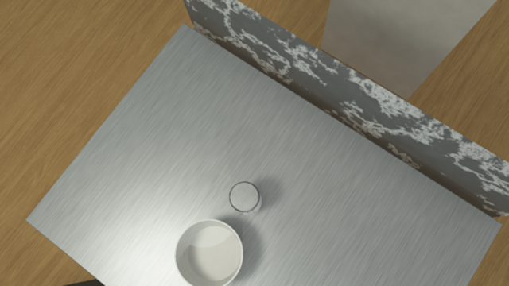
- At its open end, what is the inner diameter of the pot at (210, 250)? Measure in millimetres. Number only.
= 155
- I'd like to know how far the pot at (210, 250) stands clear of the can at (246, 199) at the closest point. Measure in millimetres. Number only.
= 39
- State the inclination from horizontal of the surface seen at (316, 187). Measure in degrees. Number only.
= 0
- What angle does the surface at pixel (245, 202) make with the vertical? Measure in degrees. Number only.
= 90
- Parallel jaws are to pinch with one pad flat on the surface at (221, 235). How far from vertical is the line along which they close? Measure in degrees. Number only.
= 0
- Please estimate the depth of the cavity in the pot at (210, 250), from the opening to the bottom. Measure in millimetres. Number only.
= 89
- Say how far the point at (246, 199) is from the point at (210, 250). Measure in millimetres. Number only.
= 189
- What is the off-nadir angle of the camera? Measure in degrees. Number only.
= 14
